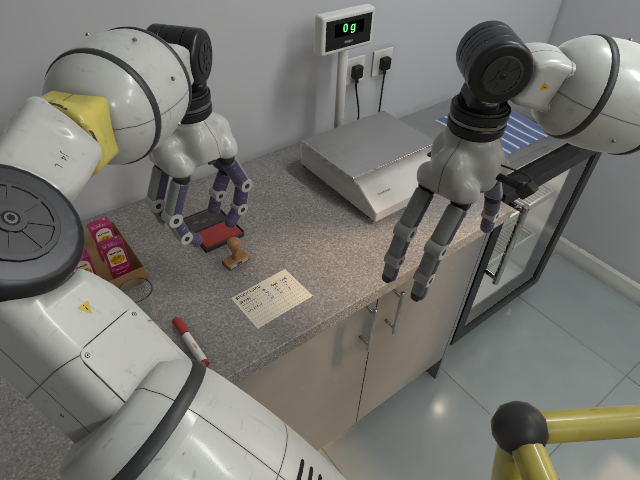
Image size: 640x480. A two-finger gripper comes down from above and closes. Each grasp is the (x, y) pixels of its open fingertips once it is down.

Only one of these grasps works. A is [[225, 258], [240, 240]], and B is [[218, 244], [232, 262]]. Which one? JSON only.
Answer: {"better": "A", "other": "slips"}

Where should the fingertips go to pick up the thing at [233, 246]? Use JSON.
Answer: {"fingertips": [[224, 253], [243, 244]]}

